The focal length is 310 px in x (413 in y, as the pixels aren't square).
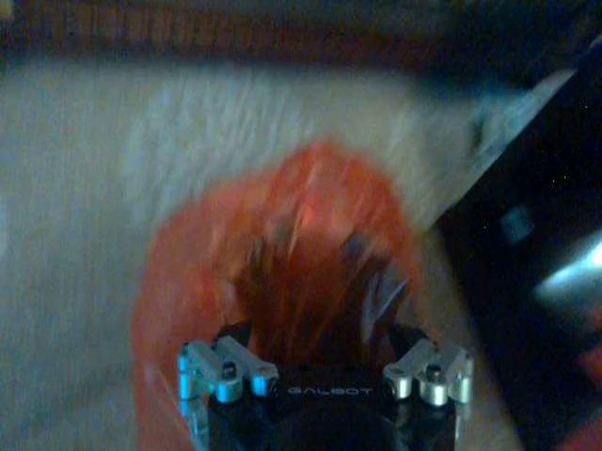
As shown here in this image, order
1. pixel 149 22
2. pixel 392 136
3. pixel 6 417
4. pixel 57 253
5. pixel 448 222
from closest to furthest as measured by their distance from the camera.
pixel 6 417, pixel 57 253, pixel 149 22, pixel 448 222, pixel 392 136

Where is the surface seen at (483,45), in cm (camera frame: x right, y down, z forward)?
(50.8, -39.7, 86.5)

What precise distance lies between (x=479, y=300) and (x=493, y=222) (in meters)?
0.123

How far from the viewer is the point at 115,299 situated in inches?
18.73

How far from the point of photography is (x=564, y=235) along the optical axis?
1.655 ft

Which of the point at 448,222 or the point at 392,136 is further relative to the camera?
the point at 392,136

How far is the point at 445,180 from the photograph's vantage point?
30.79 inches

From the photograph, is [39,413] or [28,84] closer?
[39,413]

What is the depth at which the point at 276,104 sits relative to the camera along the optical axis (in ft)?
2.364

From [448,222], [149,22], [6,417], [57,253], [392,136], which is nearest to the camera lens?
[6,417]

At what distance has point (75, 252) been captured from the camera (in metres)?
0.486

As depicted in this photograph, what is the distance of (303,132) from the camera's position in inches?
28.08

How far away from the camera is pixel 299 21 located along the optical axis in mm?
663

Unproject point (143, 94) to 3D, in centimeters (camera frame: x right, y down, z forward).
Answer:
(-33.6, -21.2, 63.0)

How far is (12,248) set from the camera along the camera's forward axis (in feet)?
1.531

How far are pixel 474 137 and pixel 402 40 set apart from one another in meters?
0.312

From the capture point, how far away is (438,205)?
29.25 inches

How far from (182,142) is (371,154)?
429 millimetres

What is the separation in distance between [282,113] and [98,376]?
52.1cm

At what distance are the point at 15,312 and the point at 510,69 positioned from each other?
1.270 meters

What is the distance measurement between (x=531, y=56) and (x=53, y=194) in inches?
49.54

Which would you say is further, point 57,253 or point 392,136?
point 392,136

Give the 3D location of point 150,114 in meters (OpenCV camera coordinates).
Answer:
(-0.316, -0.178, 0.618)
